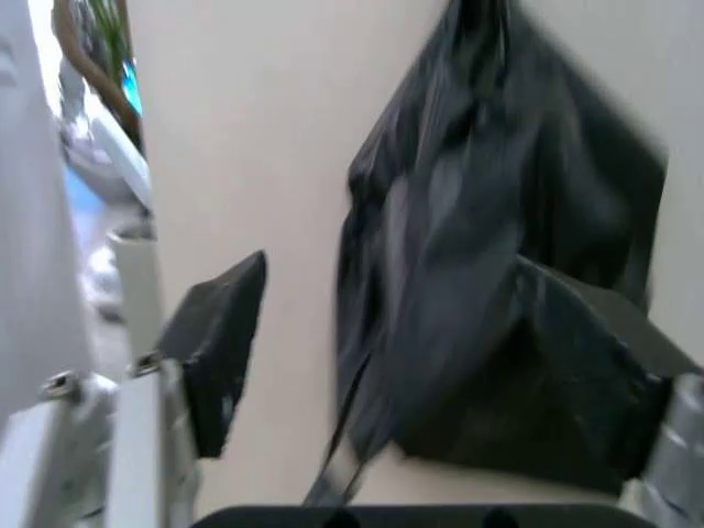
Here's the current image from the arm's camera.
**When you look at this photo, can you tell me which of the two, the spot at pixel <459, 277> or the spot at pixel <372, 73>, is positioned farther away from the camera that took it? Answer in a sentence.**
Between the spot at pixel <459, 277> and the spot at pixel <372, 73>, the more distant from the lens is the spot at pixel <372, 73>.

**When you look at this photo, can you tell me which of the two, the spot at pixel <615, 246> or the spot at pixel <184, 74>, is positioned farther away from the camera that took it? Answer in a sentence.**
Between the spot at pixel <615, 246> and the spot at pixel <184, 74>, the more distant from the lens is the spot at pixel <184, 74>.

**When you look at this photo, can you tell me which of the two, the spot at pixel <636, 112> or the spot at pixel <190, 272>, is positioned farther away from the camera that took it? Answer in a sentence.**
Between the spot at pixel <636, 112> and the spot at pixel <190, 272>, the more distant from the lens is the spot at pixel <190, 272>.

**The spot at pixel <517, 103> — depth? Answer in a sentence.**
From where the picture was taken, the spot at pixel <517, 103> is about 30.0 cm away.

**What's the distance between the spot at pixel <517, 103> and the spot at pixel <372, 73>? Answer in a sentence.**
Between the spot at pixel <517, 103> and the spot at pixel <372, 73>, the distance is 15.6 cm.

